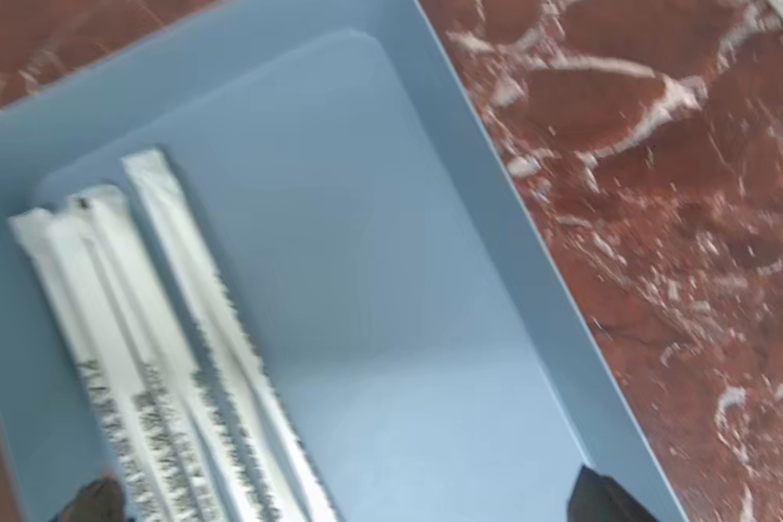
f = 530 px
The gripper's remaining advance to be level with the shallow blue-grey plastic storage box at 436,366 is 9.2 centimetres.
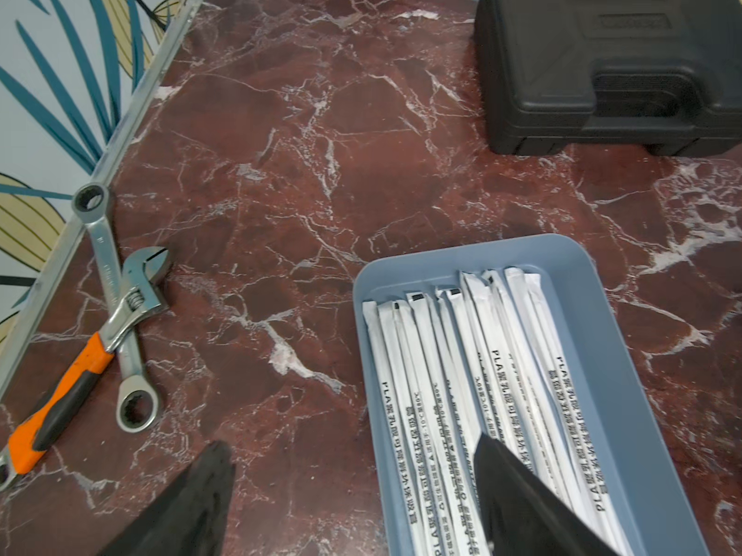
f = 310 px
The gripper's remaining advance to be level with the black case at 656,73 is 25.8 centimetres.
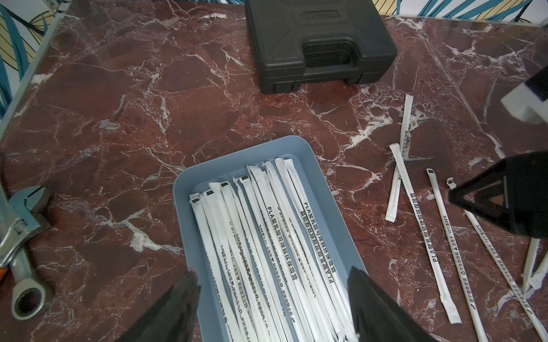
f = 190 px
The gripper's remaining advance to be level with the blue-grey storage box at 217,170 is 17.7 centimetres.
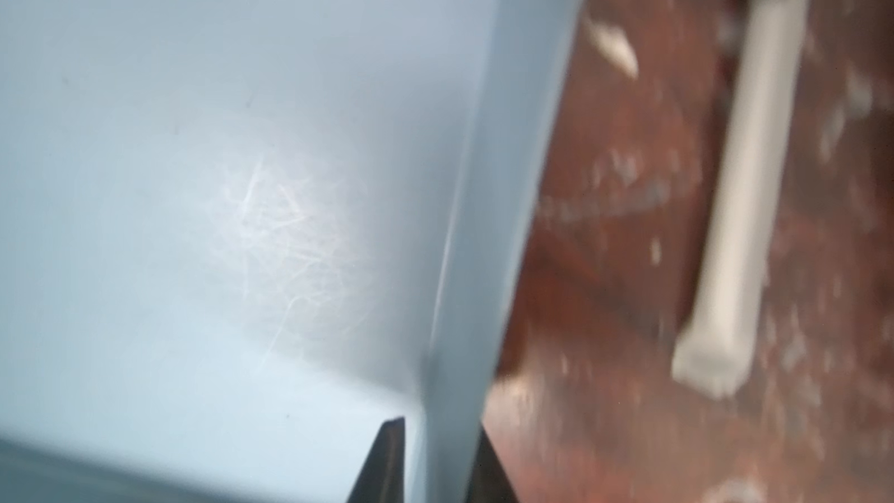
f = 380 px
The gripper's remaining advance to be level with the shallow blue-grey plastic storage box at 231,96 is 2.9 centimetres.
